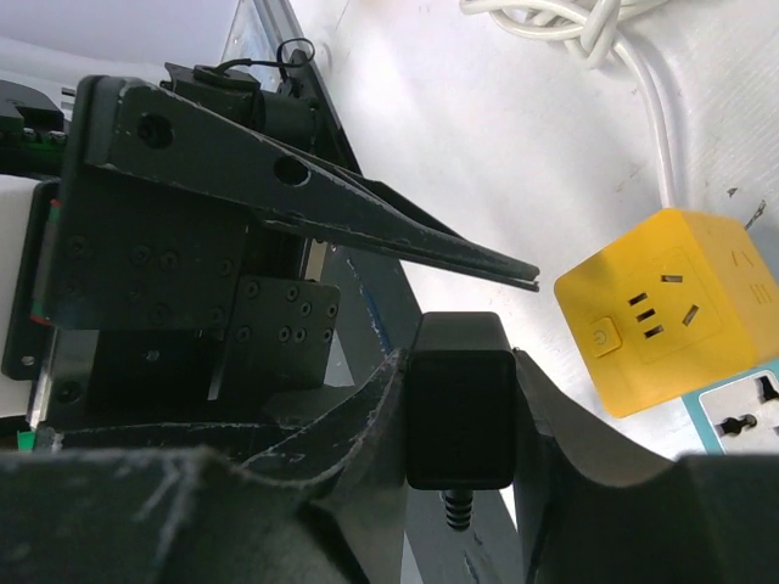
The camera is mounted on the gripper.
the yellow cube socket aperture needed - 0.077 m
the yellow cube socket distance to camera - 0.174 m
